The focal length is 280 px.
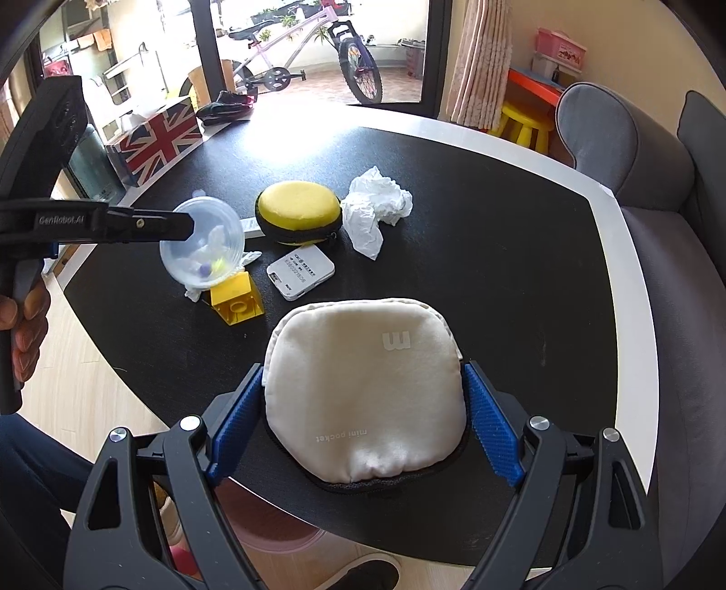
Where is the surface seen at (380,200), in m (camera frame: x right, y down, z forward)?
(0.015, -0.080, 0.228)

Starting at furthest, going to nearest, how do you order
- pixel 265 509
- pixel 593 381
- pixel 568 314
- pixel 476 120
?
1. pixel 476 120
2. pixel 568 314
3. pixel 593 381
4. pixel 265 509

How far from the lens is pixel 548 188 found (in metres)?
0.30

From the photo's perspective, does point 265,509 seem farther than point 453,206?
No

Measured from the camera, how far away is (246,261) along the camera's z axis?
227 millimetres

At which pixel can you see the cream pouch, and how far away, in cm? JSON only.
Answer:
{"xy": [363, 386], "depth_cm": 10.2}

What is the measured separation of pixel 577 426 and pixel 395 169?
1.040 feet

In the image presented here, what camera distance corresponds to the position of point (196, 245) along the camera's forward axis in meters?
0.16

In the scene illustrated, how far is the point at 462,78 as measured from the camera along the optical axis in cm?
91.2

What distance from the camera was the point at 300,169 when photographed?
309 mm

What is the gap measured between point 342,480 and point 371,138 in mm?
394

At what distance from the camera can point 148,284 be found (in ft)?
0.73

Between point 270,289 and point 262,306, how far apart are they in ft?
0.06

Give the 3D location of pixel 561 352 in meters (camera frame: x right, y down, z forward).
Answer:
(0.160, 0.047, 0.179)

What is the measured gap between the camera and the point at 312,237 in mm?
218

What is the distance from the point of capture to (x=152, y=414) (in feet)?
0.51

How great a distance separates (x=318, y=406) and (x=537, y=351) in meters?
0.17

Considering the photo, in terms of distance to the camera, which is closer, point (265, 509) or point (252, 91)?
point (265, 509)
